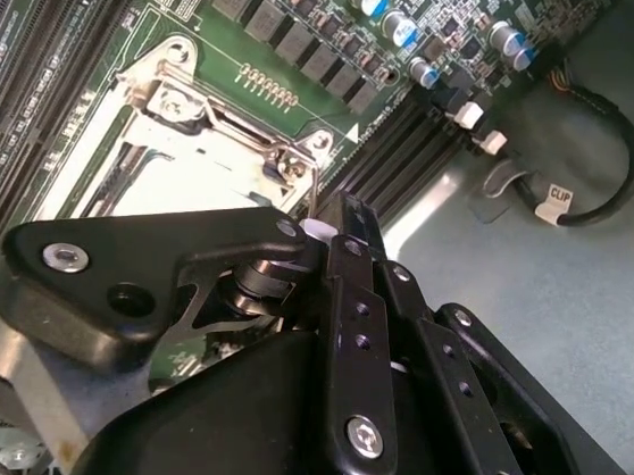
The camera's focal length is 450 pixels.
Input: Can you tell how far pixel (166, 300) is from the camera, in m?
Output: 0.072 m
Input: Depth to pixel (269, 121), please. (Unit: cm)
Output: 14.8 cm
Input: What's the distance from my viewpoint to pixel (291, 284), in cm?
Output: 10.8 cm
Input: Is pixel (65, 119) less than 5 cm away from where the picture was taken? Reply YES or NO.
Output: NO
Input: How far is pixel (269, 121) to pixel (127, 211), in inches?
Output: 2.1 in
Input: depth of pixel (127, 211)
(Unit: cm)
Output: 14.6 cm
